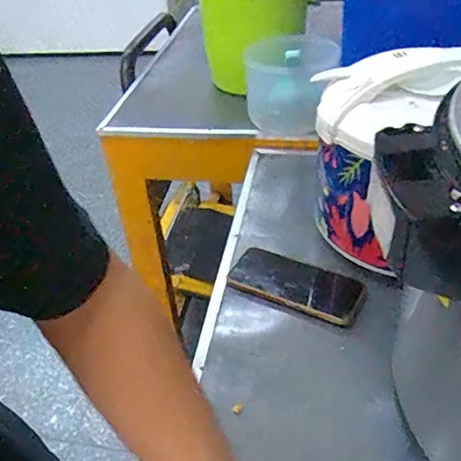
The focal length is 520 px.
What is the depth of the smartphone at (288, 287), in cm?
68.2
